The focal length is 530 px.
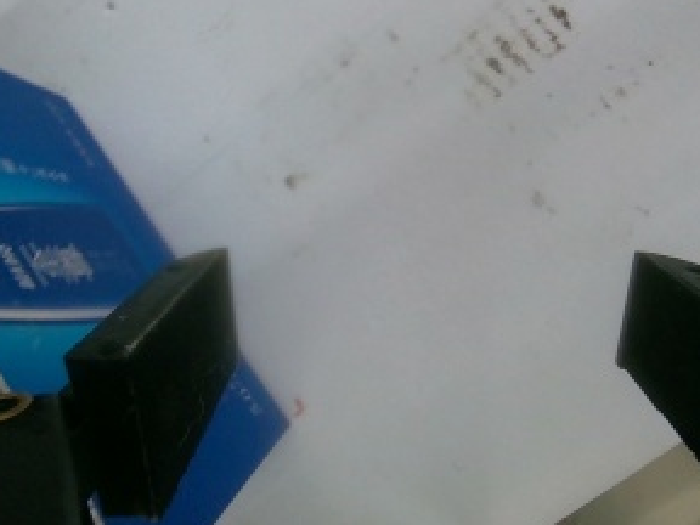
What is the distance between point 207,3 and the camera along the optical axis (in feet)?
1.047

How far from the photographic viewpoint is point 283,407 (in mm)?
323

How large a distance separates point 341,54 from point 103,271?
0.580 feet

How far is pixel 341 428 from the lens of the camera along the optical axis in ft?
1.046

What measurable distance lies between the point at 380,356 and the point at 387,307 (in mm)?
29

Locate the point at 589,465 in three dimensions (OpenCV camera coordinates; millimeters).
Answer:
(140, 118, 299)

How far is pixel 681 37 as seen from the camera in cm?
28.2

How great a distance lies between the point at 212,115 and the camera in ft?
1.054

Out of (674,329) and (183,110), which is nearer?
(674,329)

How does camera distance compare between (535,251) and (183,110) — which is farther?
(183,110)

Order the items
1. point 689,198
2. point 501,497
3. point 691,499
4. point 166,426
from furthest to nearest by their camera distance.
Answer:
point 691,499
point 501,497
point 689,198
point 166,426

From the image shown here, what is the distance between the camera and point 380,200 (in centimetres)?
30.9

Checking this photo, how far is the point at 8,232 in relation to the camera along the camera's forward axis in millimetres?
207

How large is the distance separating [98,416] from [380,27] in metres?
0.287

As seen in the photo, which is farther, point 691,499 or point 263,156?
point 691,499

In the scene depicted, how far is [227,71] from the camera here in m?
0.319

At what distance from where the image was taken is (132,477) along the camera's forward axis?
73 mm

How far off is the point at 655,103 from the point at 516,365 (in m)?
0.167

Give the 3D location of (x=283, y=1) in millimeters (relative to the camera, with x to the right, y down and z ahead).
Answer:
(-39, -154, 313)

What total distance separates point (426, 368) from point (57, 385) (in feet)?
0.636

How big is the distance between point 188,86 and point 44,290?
0.167 m

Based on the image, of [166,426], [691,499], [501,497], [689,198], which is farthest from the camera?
[691,499]

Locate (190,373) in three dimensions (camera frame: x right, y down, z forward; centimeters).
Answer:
(-2.5, 1.8, 8.5)
